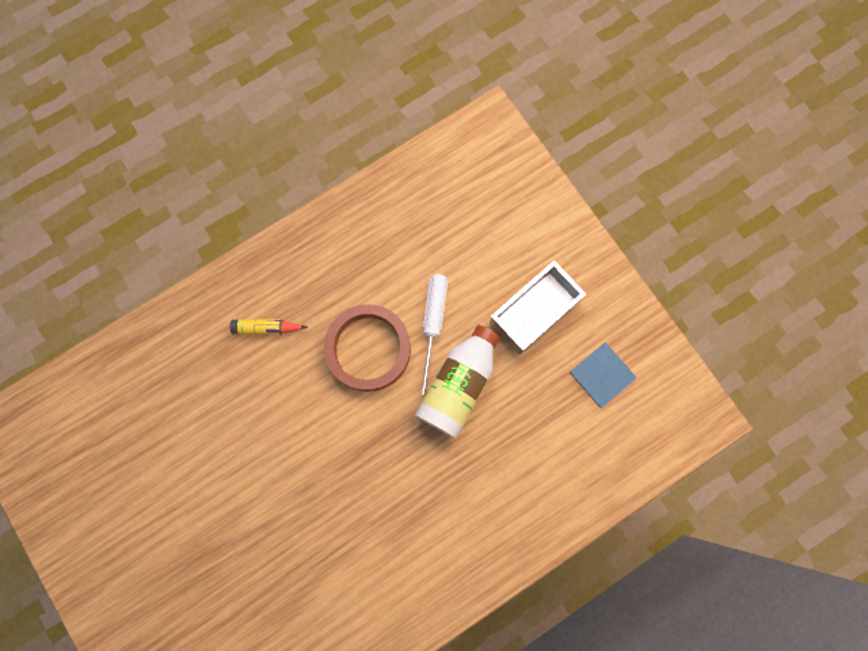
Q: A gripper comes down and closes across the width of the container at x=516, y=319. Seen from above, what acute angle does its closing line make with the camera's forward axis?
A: 42 degrees.
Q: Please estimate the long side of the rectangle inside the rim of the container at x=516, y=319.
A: 8.9 cm.
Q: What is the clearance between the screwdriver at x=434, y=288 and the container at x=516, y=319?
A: 5.5 cm.
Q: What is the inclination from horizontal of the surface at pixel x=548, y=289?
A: 0 degrees.
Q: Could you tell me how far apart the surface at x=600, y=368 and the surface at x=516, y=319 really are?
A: 11.2 cm.
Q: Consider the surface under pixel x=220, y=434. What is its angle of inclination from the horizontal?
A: 0 degrees.
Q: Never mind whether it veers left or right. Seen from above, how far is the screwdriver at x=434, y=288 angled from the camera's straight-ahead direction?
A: 11 degrees.
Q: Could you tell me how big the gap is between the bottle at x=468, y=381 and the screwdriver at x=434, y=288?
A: 0.6 cm.
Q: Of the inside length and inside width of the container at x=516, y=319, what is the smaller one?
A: 4.4 cm.
